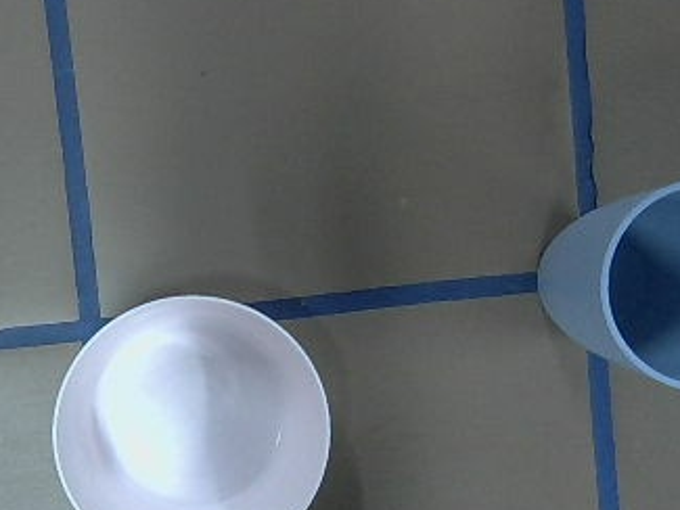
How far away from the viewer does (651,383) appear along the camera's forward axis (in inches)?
19.01

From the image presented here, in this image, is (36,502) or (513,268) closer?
(36,502)

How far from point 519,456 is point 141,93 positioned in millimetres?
247

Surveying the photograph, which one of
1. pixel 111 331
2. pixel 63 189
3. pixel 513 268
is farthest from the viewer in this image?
pixel 513 268

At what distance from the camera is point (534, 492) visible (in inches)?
18.76

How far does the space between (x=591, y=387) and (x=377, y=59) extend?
185mm

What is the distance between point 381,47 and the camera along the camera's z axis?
1.502ft

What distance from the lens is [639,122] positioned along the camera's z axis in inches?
18.74

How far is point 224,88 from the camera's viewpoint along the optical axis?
0.45m

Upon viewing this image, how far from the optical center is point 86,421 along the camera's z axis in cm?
43.1

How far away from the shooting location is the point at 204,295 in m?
0.45

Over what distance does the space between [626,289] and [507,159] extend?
0.08 meters

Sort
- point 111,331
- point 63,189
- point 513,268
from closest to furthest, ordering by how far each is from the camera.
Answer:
point 111,331 < point 63,189 < point 513,268

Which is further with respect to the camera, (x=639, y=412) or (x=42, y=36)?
(x=639, y=412)

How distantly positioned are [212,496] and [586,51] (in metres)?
0.27

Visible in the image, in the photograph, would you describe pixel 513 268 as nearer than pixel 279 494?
No

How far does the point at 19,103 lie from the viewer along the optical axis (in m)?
0.44

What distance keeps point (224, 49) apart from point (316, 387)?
0.16 m

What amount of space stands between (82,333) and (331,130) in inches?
5.85

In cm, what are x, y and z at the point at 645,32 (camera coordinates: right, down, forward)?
(13.9, -10.2, 47.4)

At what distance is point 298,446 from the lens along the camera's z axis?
0.44m

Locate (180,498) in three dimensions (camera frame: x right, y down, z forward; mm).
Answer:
(-74, 114, 447)

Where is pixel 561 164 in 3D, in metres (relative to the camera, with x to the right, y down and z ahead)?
(0.102, -0.042, 0.472)
